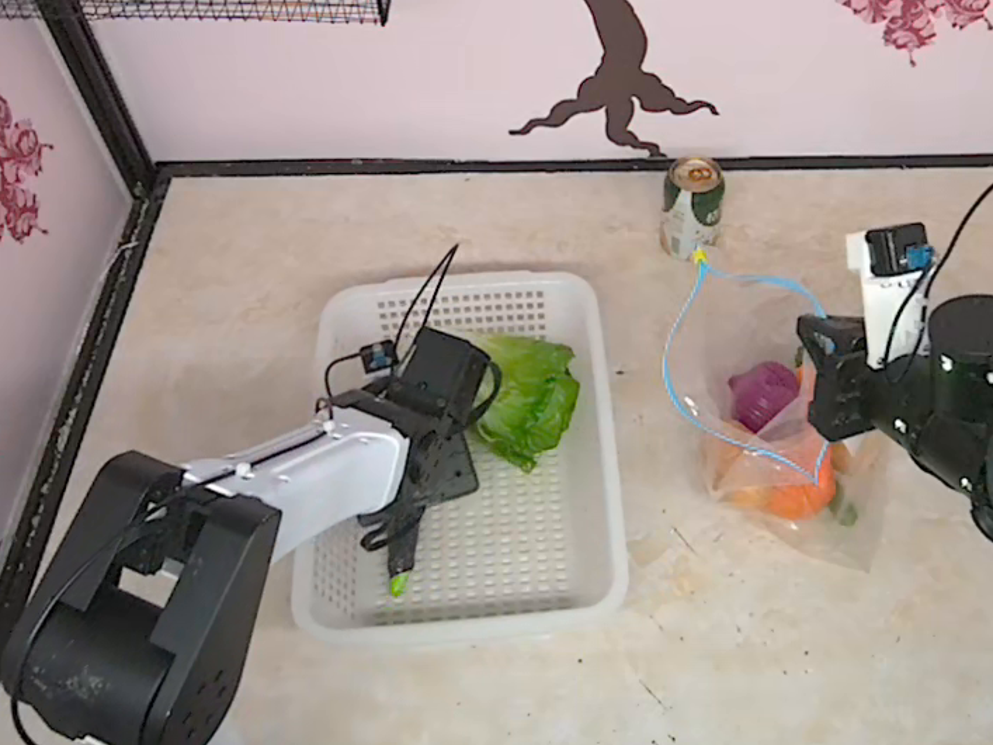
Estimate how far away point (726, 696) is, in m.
0.851
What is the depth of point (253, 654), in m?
0.516
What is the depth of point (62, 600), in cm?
49.1
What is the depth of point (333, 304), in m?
0.991
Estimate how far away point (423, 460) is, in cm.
70.9
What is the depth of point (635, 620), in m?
0.892
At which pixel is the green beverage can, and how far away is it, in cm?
(701, 176), 107.5 cm
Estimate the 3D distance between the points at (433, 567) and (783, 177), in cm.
62.3
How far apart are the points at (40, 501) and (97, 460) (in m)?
0.088
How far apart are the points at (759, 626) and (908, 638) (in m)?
0.128
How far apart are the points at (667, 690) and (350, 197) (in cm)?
66.9
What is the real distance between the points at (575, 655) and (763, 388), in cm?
28.5
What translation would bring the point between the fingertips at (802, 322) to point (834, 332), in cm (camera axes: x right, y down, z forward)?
0.9, 0.3, -6.4
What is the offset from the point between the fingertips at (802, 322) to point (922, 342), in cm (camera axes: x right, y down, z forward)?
6.2, 0.8, -8.6
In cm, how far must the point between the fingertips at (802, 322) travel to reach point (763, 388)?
16.3
